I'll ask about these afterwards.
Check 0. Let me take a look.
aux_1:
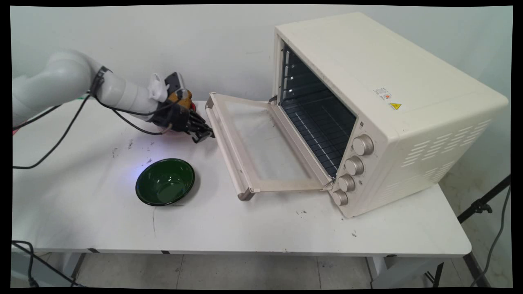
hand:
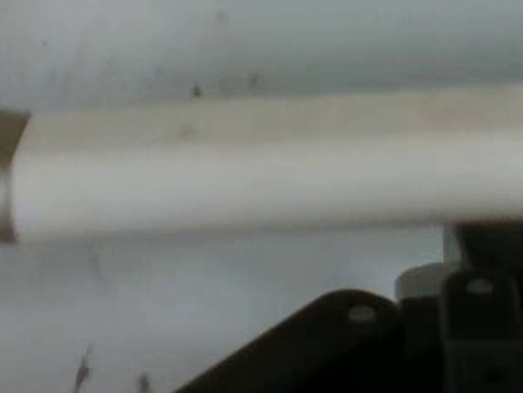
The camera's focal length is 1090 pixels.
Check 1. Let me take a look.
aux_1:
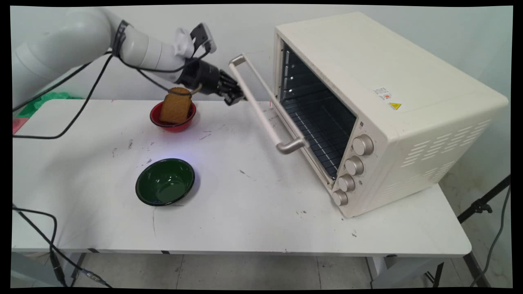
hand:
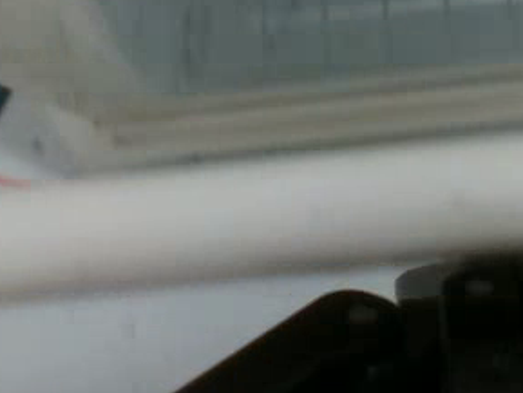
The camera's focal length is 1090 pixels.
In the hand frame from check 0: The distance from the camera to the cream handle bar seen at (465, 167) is 14.4 cm.
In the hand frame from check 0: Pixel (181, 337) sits 25.9 cm from the camera.
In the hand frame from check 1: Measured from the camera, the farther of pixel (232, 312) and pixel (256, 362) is pixel (232, 312).
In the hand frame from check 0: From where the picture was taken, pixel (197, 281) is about 26.3 cm away.
